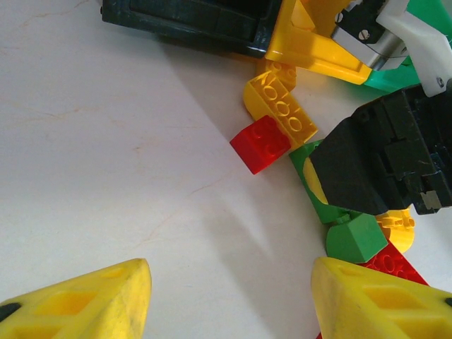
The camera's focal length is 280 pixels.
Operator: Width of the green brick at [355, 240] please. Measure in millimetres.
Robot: Just about 29 millimetres.
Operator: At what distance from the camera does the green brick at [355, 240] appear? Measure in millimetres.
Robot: Somewhere near 193 millimetres.
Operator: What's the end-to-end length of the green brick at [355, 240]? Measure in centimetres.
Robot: Roughly 4.3 centimetres.
